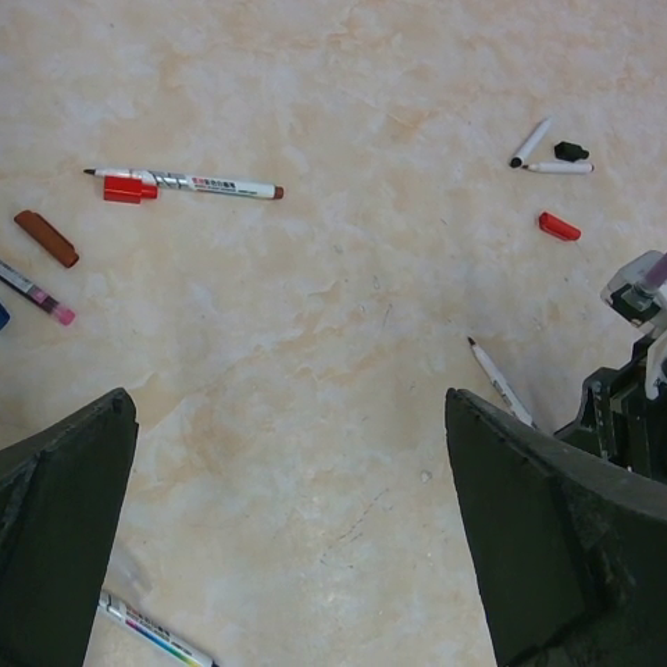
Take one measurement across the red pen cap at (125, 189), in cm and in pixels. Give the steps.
Actual size ≈ 3.3 cm
Endpoints: (105, 188), (157, 193)
Size in pixels = √((157 - 105)² + (193 - 188)²) = 52 px
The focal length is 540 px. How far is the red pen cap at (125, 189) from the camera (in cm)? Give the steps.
Distance = focal length × actual size / size in pixels = 540 × 3.3 / 52 = 34.3 cm
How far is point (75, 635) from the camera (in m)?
0.108
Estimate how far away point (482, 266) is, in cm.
45.2
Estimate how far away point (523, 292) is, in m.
0.461
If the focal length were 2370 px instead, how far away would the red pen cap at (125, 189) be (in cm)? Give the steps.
Distance = focal length × actual size / size in pixels = 2370 × 3.3 / 52 = 150.4 cm
